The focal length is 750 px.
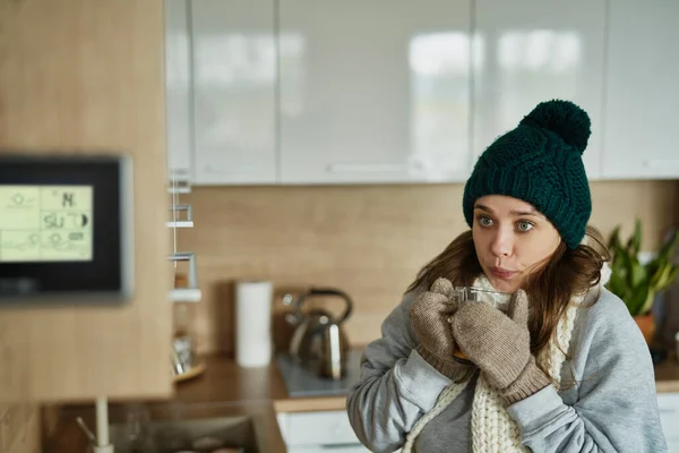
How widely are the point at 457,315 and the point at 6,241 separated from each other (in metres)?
0.77

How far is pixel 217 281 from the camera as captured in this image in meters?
2.52

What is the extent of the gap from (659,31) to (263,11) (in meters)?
1.23

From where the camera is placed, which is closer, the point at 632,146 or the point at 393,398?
the point at 393,398

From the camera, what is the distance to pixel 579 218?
1.25 metres

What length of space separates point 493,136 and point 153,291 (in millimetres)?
1884

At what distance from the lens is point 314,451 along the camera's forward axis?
2.10m

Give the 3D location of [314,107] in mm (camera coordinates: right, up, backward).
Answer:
(-75, 352, -2205)

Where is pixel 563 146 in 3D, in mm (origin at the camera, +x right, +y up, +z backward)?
(369, 132, -1235)

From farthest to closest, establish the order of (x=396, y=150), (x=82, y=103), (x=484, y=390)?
(x=396, y=150), (x=484, y=390), (x=82, y=103)

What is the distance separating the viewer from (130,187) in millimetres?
518

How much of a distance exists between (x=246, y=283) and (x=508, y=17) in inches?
45.4

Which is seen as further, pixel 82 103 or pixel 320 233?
pixel 320 233

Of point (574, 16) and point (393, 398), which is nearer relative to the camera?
point (393, 398)

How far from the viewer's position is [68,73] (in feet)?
1.69

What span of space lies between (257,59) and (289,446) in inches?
43.4

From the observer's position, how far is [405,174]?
226 cm

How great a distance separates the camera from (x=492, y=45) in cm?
225

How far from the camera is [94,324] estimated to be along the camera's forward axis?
53 cm

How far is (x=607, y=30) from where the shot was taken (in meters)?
2.30

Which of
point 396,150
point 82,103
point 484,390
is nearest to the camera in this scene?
point 82,103

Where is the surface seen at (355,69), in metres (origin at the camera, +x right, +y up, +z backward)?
(0.05, 0.46, -2.21)

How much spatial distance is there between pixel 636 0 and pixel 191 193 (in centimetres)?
153
